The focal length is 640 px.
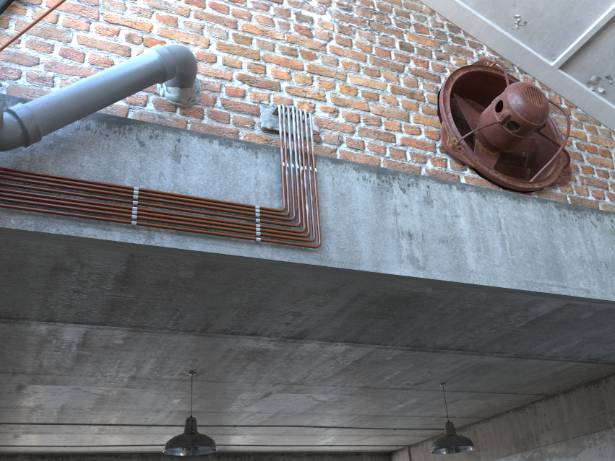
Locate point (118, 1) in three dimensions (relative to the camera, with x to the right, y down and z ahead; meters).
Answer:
(-1.03, -1.25, 3.56)

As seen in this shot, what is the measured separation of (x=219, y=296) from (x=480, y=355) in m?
3.86

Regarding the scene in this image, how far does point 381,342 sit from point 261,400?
365cm

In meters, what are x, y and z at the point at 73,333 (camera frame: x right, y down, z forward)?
(-1.87, 0.83, 5.15)

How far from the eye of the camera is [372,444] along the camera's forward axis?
35.9 feet

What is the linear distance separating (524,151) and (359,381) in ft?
11.5

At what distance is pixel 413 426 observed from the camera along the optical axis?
965 cm

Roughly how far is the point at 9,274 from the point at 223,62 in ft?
5.27

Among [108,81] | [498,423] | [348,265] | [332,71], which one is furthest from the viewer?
[498,423]

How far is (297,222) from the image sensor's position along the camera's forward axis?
3216 mm

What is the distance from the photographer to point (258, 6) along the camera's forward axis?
398cm

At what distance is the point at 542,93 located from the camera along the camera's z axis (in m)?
4.11

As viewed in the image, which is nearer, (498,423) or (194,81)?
(194,81)

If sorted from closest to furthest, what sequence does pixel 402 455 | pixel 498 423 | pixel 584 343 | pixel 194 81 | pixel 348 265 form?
pixel 348 265 < pixel 194 81 < pixel 584 343 < pixel 498 423 < pixel 402 455

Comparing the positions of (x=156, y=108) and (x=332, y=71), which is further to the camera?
(x=332, y=71)

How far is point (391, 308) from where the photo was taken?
12.3 ft

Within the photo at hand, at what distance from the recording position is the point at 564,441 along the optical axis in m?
8.01

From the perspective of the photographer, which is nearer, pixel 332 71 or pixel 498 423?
pixel 332 71

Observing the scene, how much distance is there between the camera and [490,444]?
9.29 meters

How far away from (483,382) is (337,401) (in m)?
1.78

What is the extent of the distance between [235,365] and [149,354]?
0.87m

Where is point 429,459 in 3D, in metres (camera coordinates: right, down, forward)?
(2.06, 3.86, 10.65)

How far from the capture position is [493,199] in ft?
12.7
